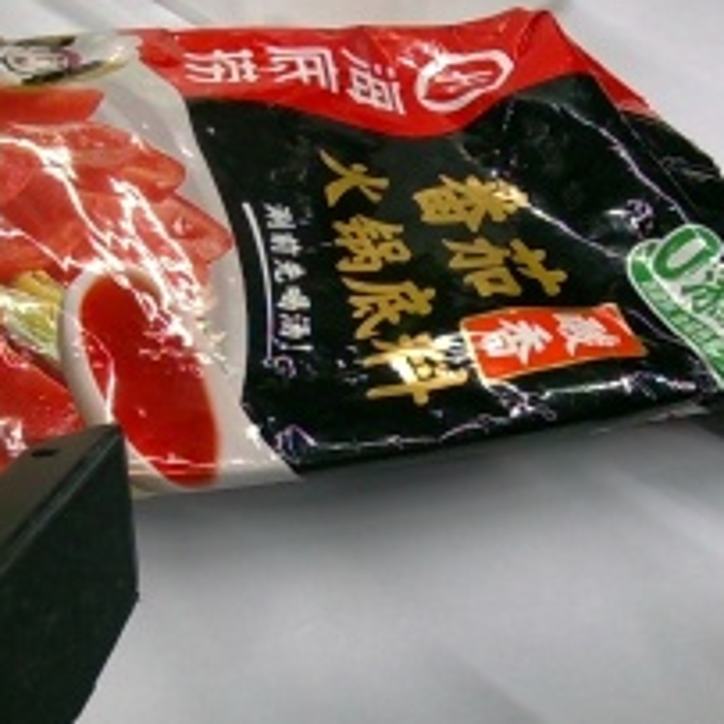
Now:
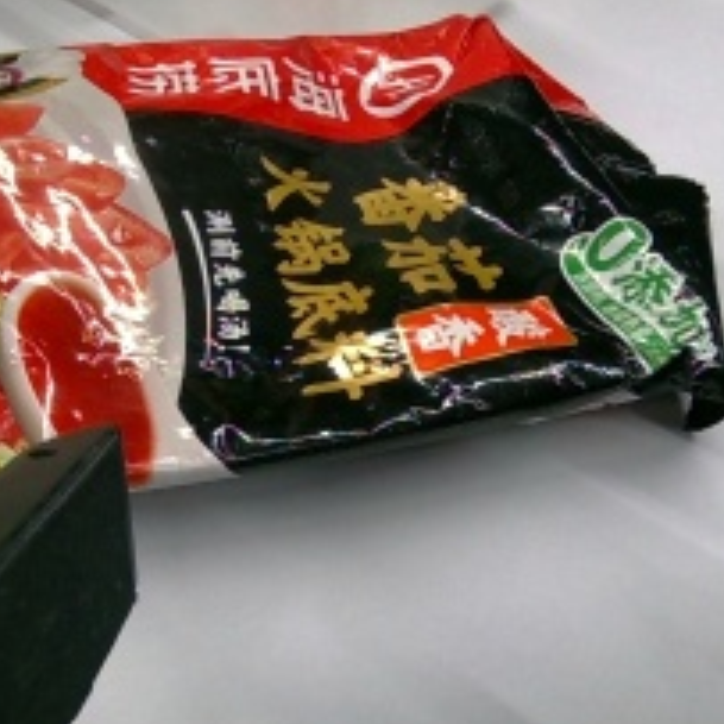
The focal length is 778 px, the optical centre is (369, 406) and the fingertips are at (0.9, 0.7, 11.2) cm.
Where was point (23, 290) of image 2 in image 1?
[84, 281]
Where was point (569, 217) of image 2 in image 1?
[636, 222]
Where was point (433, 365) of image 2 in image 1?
[500, 372]
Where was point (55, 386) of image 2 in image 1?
[117, 382]
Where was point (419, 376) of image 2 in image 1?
[486, 382]
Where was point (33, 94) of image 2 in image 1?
[91, 79]
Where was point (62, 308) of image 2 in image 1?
[124, 301]
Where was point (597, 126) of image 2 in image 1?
[659, 127]
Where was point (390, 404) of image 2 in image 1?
[458, 411]
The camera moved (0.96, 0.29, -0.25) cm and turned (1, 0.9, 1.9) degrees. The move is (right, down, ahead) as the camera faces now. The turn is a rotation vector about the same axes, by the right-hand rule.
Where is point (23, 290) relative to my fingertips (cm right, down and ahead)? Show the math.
Match in image 1: (84, 281)
Lens distortion: small
Without the rotation = (84, 281) rotated by (-1, -0.9, -1.9) degrees = (67, 304)
Disparity in x = 67 - 23 = 44 px
Pixels from centre = 67 - 369 = -302 px
Depth = (focal length * move right - pixels from centre * move ahead) / disparity = (778 * 0.96 - (-302) * (-0.25)) / 44 = (746.88 - 75.5) / 44 = 671.38 / 44 = 15.3 cm
Right of the camera = (x - centre x) * depth / focal length = (23 - 369) * 15.3 / 778 = -6.8 cm
Down from the camera = (y - centre y) * depth / focal length = (290 - 406) * 15.3 / 778 = -2.3 cm
Offset = (right, down, depth) - fingertips = (-6.8, -2.3, 15.3) - (0.9, 0.7, 11.2) = (-7.7, -3.0, 4.1) cm
If I closed now, would that point be between the fingertips? no
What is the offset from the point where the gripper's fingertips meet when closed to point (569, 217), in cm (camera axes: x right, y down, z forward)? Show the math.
Match in image 1: (636, 222)
Lens distortion: small
Without the rotation = (636, 222) rotated by (-1, -0.9, -1.9) degrees = (615, 229)
Disparity in x = 615 - 569 = 46 px
Pixels from centre = 615 - 369 = 246 px
Depth = (focal length * move right - pixels from centre * move ahead) / disparity = (778 * 0.96 - 246 * (-0.25)) / 46 = (746.88 - (-61.5)) / 46 = 808.38 / 46 = 17.6 cm
Right of the camera = (x - centre x) * depth / focal length = (569 - 369) * 17.6 / 778 = 4.5 cm
Down from the camera = (y - centre y) * depth / focal length = (217 - 406) * 17.6 / 778 = -4.3 cm
Offset = (right, down, depth) - fingertips = (4.5, -4.3, 17.6) - (0.9, 0.7, 11.2) = (3.6, -5.0, 6.4) cm
If I closed now, would that point be between the fingertips? no
